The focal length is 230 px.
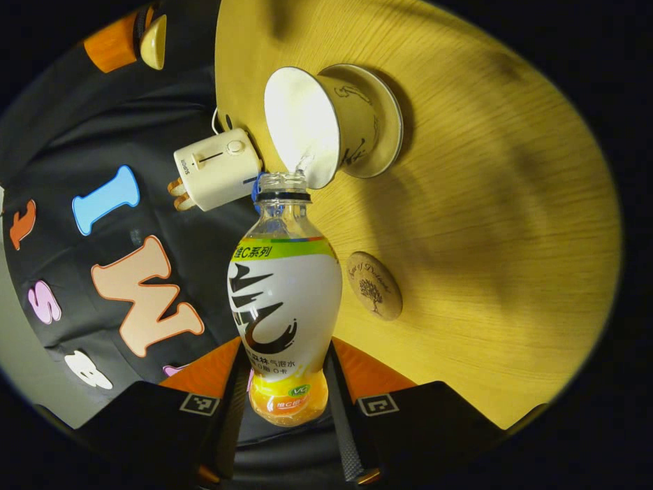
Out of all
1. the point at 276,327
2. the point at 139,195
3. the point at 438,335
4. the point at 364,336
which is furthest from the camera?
the point at 139,195

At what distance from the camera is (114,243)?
491 mm

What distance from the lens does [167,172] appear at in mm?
543

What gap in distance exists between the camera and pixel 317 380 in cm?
11.2

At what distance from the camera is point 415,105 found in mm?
101

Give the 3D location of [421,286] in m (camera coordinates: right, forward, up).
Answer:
(0.088, 0.188, -0.041)

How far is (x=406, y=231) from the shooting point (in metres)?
0.175

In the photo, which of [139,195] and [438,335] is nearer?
[438,335]

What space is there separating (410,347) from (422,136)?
0.257m

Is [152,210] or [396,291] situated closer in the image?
[396,291]

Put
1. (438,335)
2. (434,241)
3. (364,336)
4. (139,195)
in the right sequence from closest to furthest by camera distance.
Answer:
(434,241) < (438,335) < (364,336) < (139,195)

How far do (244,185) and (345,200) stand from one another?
0.972 feet

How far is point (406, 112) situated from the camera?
10.9 cm

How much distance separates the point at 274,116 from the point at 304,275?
0.402 feet

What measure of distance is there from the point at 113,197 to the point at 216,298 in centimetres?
54.6

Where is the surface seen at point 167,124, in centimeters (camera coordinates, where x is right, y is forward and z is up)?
(-52.2, 51.9, 48.7)

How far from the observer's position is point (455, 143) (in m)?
0.097

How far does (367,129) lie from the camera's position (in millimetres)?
108

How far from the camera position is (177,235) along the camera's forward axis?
577 millimetres

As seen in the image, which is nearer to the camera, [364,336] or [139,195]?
[364,336]

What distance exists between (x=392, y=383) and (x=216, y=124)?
0.828m

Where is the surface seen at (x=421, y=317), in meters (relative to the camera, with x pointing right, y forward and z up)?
(0.100, 0.205, -0.083)

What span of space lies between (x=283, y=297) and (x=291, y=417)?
0.368 ft
